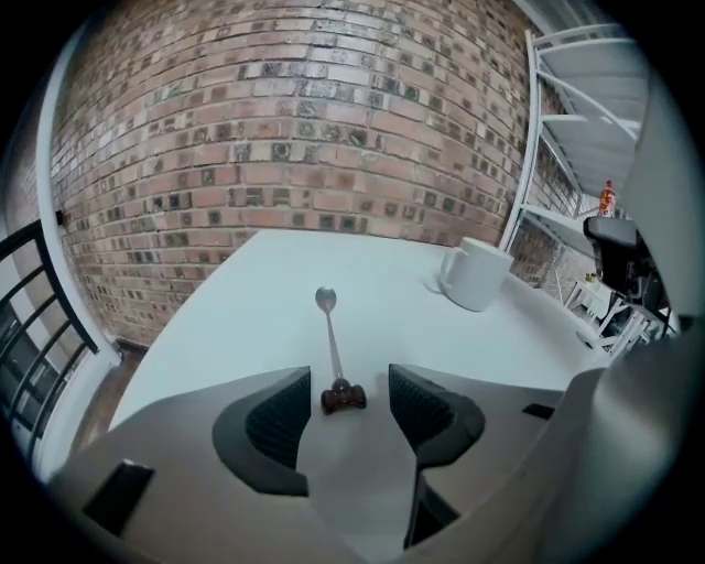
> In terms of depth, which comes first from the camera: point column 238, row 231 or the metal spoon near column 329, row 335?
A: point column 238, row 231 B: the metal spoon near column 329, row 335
B
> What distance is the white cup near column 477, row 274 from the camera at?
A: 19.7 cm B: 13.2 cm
A
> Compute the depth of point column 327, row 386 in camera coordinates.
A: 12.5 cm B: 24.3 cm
A
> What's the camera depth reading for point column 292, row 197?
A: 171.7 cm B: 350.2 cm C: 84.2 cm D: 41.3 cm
D
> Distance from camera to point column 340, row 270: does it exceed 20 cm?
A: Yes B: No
A
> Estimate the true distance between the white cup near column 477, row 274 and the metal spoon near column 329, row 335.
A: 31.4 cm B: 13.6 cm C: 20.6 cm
C
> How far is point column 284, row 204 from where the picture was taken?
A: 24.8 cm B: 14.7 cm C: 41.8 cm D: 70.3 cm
C
